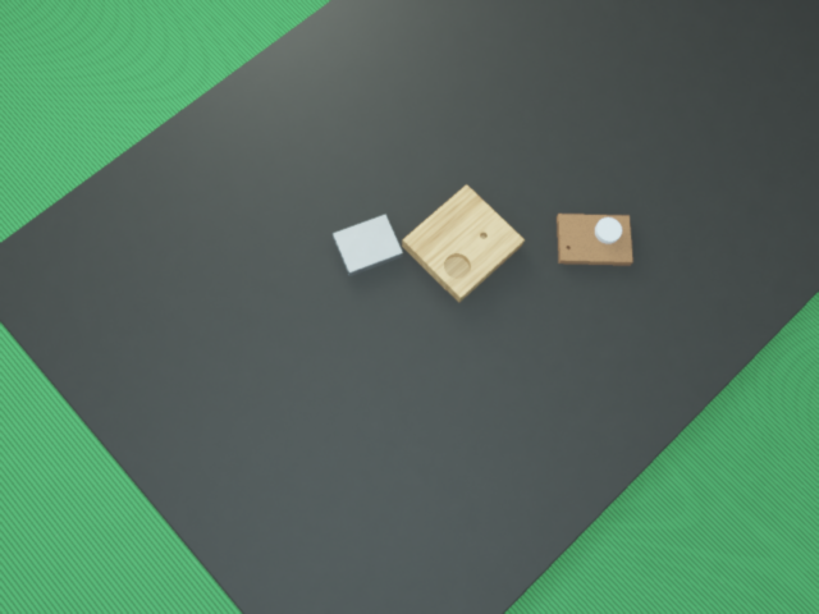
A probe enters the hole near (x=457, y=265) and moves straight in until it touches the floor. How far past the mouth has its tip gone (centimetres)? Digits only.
1.1
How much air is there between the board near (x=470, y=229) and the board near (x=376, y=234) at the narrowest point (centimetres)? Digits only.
0.5
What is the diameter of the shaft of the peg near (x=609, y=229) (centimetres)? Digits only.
2.8
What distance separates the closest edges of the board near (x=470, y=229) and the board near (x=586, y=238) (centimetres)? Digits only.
4.1
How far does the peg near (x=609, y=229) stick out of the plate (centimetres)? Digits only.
0.8
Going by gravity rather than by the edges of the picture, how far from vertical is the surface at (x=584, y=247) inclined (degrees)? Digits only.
90
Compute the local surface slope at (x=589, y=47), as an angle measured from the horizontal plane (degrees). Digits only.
0
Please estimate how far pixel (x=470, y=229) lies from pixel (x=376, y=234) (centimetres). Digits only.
10.2
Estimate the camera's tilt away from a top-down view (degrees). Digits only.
18
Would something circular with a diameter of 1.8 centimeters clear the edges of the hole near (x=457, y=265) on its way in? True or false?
True
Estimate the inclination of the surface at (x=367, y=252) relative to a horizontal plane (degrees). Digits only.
0
